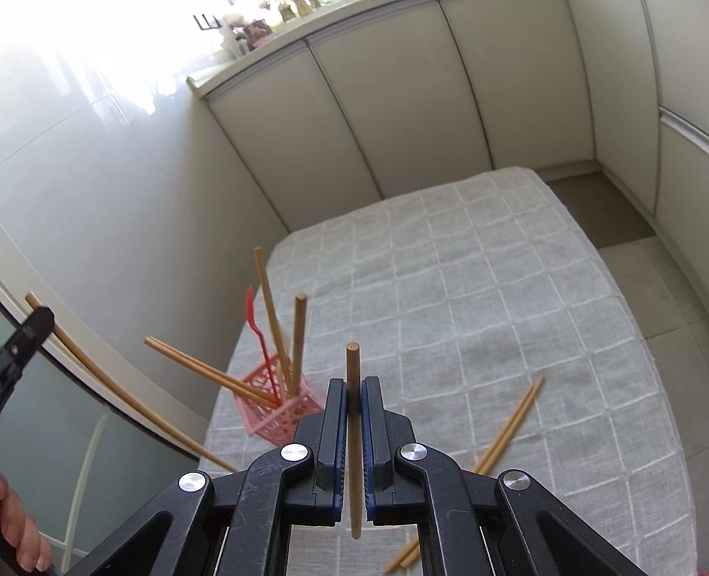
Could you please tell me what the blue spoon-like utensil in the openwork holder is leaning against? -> The spoon-like utensil is actually red, not blue, and it leans against the side of the holder near the wooden sticks.
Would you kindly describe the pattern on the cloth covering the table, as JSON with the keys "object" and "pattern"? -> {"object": "tablecloth", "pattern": "grid of pale lines forming squares"}
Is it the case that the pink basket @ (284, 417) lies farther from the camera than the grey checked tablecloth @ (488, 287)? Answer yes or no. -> no
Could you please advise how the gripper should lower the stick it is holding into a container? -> Keep a steady, gentle grip, hold the stick upright over the opening, and lower it slowly so it doesn't knock the container over.
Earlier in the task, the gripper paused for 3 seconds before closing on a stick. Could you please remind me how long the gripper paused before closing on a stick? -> The gripper paused for 3 seconds before closing on a stick.
